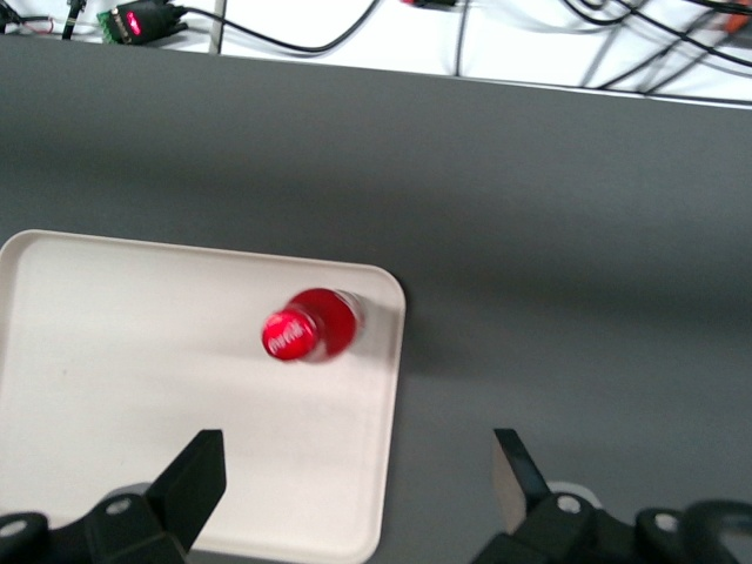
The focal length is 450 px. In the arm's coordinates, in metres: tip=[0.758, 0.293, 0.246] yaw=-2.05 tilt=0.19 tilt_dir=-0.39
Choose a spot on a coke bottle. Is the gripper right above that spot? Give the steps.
Coke bottle: at (310, 329)
Going straight down, the gripper lands at: (377, 358)
Offset right in the image ≈ -0.027 m
Offset up in the image ≈ 0.034 m
Image right, in the arm's axes = (cos(yaw), sin(yaw)) = (cos(-2.05), sin(-2.05)) = (-0.461, -0.887)
Image up, in the arm's axes = (-sin(yaw), cos(yaw)) = (0.887, -0.461)
Move = offset right × image right + offset up × image up = -0.027 × (-0.461, -0.887) + 0.034 × (0.887, -0.461) = (0.043, 0.008) m
Target = tip + move = (0.758, 0.293) + (0.043, 0.008) = (0.801, 0.301) m
Distance to move = √(0.043² + 0.008²) = 0.044 m
Lined up (within 0.02 m)? 0.044 ≥ 0.02, so no
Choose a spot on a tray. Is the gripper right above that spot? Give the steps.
Tray: at (129, 389)
Going straight down, the gripper lands at: (377, 358)
Offset right in the image ≈ -0.227 m
Offset up in the image ≈ -0.025 m
Image right, in the arm's axes = (cos(yaw), sin(yaw)) = (cos(-2.05), sin(-2.05)) = (-0.461, -0.887)
Image up, in the arm's axes = (-sin(yaw), cos(yaw)) = (0.887, -0.461)
Move = offset right × image right + offset up × image up = -0.227 × (-0.461, -0.887) + (-0.025) × (0.887, -0.461) = (0.082, 0.213) m
Target = tip + move = (0.758, 0.293) + (0.082, 0.213) = (0.840, 0.506) m
Distance to move = √(0.082² + 0.213²) = 0.228 m
Lined up (within 0.02 m)? 0.228 ≥ 0.02, so no
